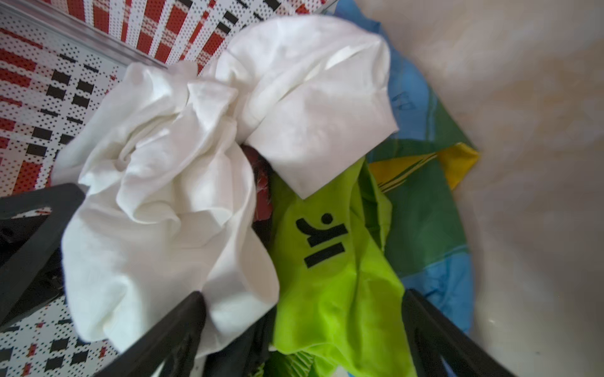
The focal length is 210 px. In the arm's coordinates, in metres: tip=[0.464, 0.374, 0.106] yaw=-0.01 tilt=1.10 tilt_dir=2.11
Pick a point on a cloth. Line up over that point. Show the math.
Cloth: at (338, 321)
Where the gripper would land: (360, 297)
Offset right in the picture: about -0.012 m
Offset up in the picture: about -0.012 m
Picture right, in the arm's axes = (cos(yaw), sin(yaw)) = (cos(-0.01), sin(-0.01)) = (1.000, -0.010)
Picture up, in the arm's axes = (-sin(yaw), cos(yaw)) = (0.010, 1.000)
Move = offset right * picture right + offset up * picture up = -0.012 * (1.000, -0.010) + (-0.012) * (0.010, 1.000) = (-0.012, -0.012) m
New position = tip + move = (0.464, 0.374) + (-0.012, -0.012) = (0.452, 0.362) m
Distance to move = sqrt((-0.012)^2 + (-0.012)^2) = 0.017 m
Lined up before the move (within 0.02 m)? 0.017 < 0.02, so yes
